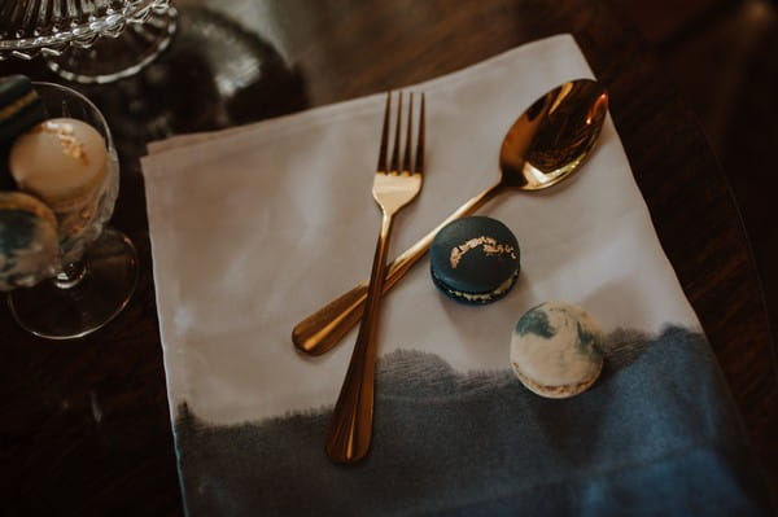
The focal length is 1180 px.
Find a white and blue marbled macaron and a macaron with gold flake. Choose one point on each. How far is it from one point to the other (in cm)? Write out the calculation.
White and blue marbled macaron: pixel (556, 350), depth: about 54.8 cm
Macaron with gold flake: pixel (61, 167), depth: about 52.8 cm
Gap across the image: about 23.9 cm
Depth gap = 54.8 - 52.8 = 2.0 cm
Distance = sqrt(gap across the image^2 + depth gap^2) = sqrt(23.9^2 + 2.0^2) = 24.0 cm
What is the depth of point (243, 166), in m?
0.640
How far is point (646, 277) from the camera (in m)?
0.584
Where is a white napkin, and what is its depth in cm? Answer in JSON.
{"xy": [326, 229], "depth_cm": 61.9}
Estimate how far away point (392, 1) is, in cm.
69.6
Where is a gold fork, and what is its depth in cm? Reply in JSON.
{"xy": [365, 349], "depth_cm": 58.1}
